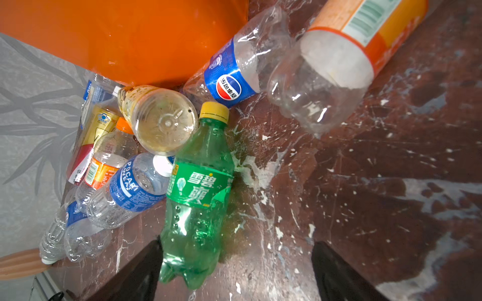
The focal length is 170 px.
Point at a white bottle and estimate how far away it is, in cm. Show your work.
Position in the image: (134, 189)
Edges: (119, 169), (144, 209)
Size in pixels = √((144 - 119)² + (209 - 169)²) = 47 px
Actual size ≈ 5.7 cm
Depth = focal length × actual size / size in pixels = 170 × 5.7 / 47 = 20.6 cm
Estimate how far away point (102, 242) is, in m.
0.292
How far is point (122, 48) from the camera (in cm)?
20.5
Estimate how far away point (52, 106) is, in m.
0.566
